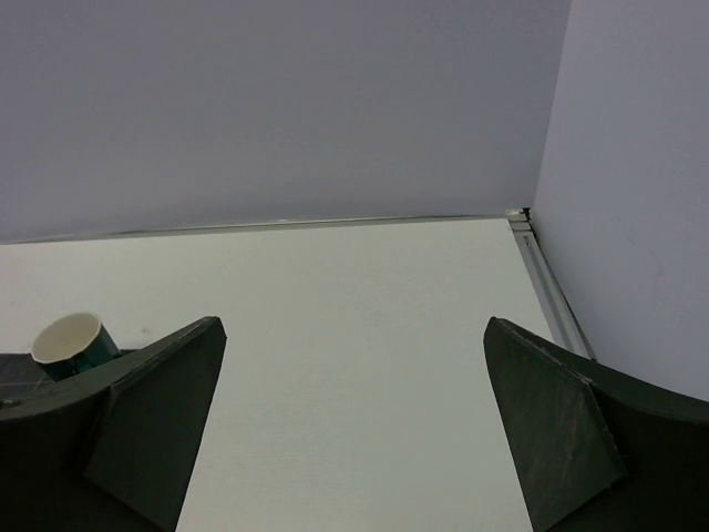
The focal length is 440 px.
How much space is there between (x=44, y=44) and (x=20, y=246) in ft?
1.449

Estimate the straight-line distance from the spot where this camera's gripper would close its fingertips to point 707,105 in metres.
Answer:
0.415

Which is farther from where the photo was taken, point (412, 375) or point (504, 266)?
point (504, 266)

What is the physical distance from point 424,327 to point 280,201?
413 millimetres

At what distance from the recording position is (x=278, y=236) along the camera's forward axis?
0.853 metres

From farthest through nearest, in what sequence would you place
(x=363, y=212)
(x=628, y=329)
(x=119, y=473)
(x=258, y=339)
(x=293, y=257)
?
(x=363, y=212), (x=293, y=257), (x=258, y=339), (x=628, y=329), (x=119, y=473)

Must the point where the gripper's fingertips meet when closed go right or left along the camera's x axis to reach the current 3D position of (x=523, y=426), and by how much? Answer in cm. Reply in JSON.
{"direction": "right", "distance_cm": 4.5}

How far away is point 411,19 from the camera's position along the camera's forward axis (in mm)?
645

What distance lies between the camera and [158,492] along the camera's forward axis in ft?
0.335

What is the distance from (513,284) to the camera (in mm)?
689

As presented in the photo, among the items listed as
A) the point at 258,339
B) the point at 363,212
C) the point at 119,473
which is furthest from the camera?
the point at 363,212

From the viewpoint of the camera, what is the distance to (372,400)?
554 mm

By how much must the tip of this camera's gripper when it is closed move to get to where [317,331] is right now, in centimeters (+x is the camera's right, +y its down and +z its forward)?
(-4.9, 8.0, 50.3)

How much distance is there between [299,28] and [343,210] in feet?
1.131

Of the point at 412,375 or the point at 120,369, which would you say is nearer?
the point at 120,369

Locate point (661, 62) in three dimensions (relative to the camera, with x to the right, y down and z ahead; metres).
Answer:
(0.312, -0.202, 0.432)

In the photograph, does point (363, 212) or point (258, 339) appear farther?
point (363, 212)

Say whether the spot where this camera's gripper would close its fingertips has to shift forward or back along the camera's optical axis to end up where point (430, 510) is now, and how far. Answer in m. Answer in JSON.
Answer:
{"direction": "forward", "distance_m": 0.299}

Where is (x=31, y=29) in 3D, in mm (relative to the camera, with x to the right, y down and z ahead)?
(-501, -369, 678)

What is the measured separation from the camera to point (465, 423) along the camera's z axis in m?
0.518

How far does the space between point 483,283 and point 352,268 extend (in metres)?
0.218

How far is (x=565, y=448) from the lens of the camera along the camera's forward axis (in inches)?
3.55

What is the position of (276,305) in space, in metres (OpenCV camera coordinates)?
(-0.120, 0.066, 0.705)

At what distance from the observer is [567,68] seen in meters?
0.652

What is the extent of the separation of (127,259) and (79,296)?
111 mm

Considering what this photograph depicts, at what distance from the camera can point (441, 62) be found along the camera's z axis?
2.247 ft

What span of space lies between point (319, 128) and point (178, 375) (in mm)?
710
